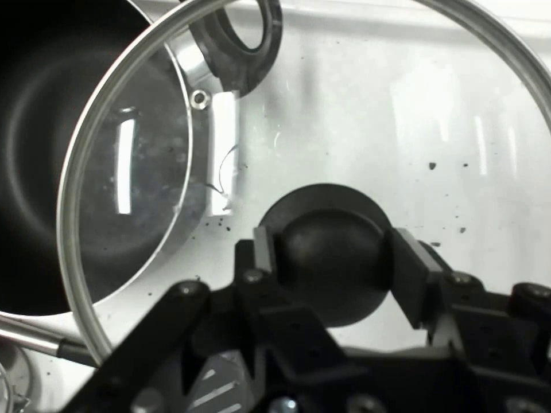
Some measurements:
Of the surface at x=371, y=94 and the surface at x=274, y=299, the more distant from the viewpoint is the surface at x=371, y=94.
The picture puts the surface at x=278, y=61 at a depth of 356 mm.
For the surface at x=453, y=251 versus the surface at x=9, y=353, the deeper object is the surface at x=9, y=353.
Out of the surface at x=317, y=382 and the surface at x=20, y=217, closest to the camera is the surface at x=317, y=382.
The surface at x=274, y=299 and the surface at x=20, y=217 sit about 369 mm from each other.
